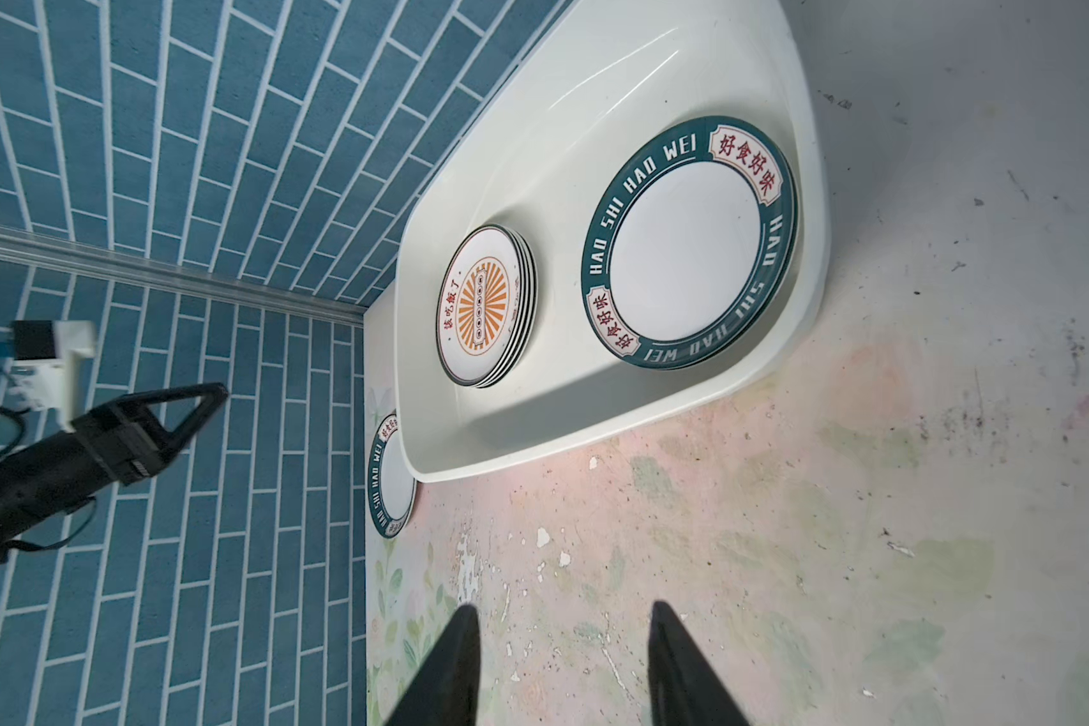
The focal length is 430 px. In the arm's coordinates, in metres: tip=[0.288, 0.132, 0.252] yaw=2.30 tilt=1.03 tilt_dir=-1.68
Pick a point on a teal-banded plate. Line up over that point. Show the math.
Teal-banded plate: at (692, 231)
Going straight down, the gripper lands at: (855, 534)
Gap right in the image ~ -0.075 m
Gap up in the image ~ 0.207 m
Image right, in the arm's axes = (cos(yaw), sin(yaw)) = (cos(2.30), sin(2.30)) = (-0.666, 0.746)
Image up, in the arm's axes = (-sin(yaw), cos(yaw)) = (-0.746, -0.666)
Move = gap right * image right + gap up * image up = -0.075 * (-0.666, 0.746) + 0.207 * (-0.746, -0.666) = (-0.104, -0.194) m
Goal = tip + move = (0.288, 0.132) + (-0.104, -0.194) = (0.184, -0.062) m
Length of the move = sqrt((-0.104)**2 + (-0.194)**2) = 0.220 m
Lined up before moving (within 0.02 m)? 0.220 >= 0.02, so no
